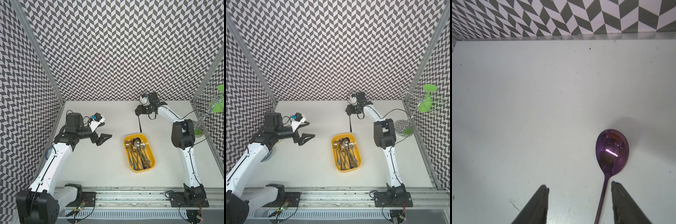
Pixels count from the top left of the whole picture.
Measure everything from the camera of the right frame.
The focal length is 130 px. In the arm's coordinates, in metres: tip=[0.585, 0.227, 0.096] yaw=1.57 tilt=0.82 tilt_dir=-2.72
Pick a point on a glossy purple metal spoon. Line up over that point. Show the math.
Glossy purple metal spoon: pixel (612, 149)
Where the gripper would land: (598, 173)
Gap right in the image ~ 0.022 m
Gap up in the image ~ 0.029 m
Image right, in the arm's axes = (cos(yaw), sin(yaw)) = (cos(1.57), sin(1.57)) = (0.001, 1.000)
Image up, in the arm's axes = (-sin(yaw), cos(yaw)) = (-1.000, 0.001)
Move = gap right * image right + gap up * image up = 0.022 * (0.001, 1.000) + 0.029 * (-1.000, 0.001) = (-0.029, 0.022) m
New position = tip + move = (0.585, 0.227) + (-0.029, 0.022) = (0.556, 0.249) m
Length of the move = sqrt((-0.029)**2 + 0.022**2) = 0.036 m
Lined up before the move (within 0.02 m)? 0.036 >= 0.02, so no
